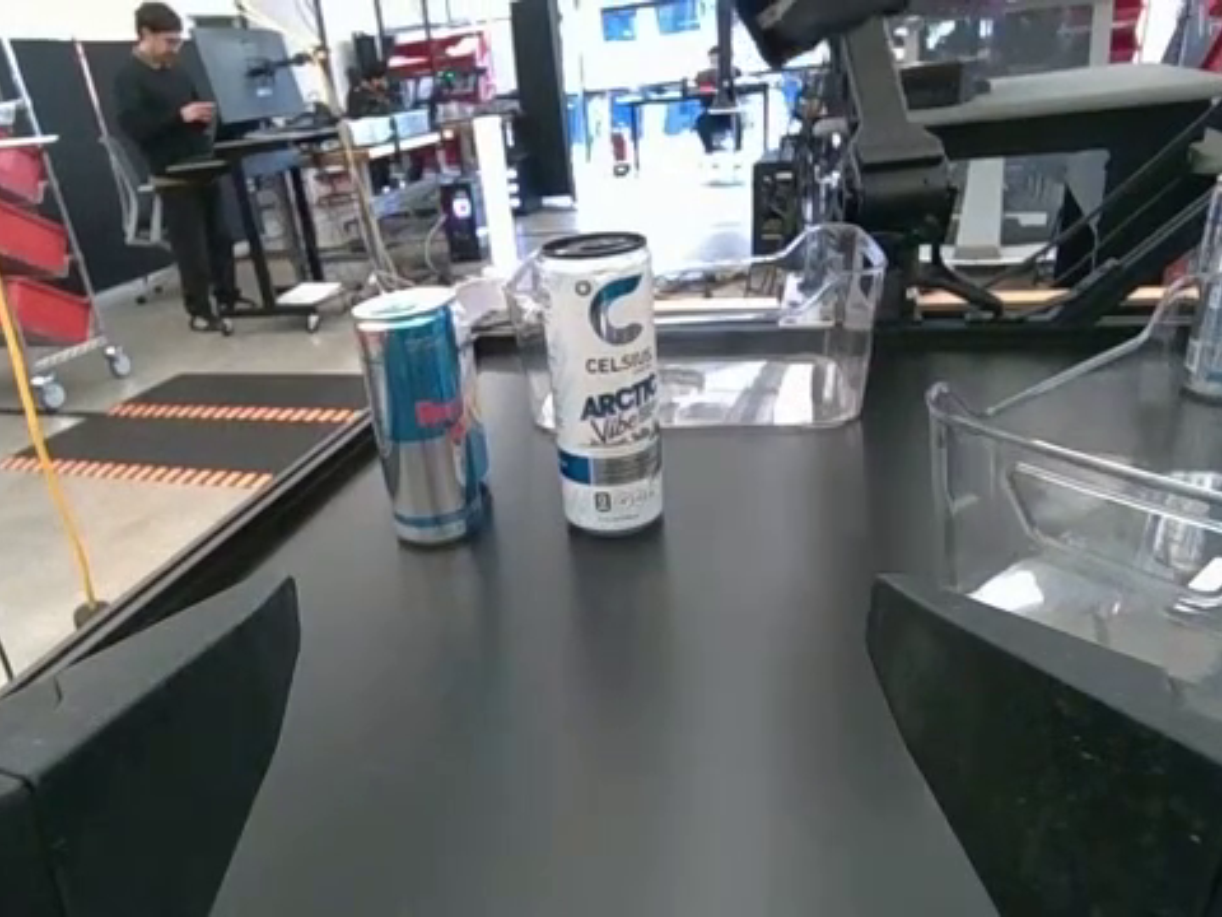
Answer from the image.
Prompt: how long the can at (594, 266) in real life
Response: 6.4 in.

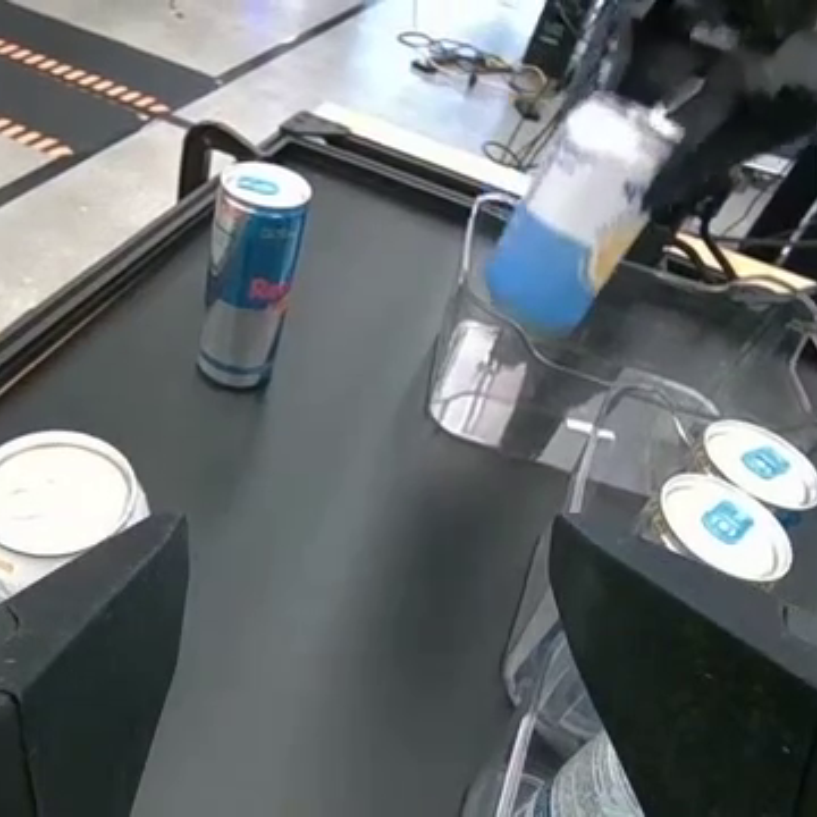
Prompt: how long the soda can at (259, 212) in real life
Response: 5.5 in.

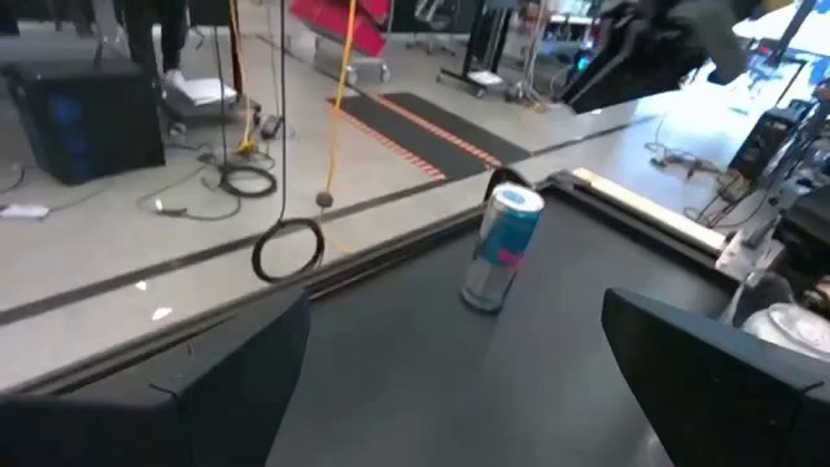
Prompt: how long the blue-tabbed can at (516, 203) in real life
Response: 5.7 in.

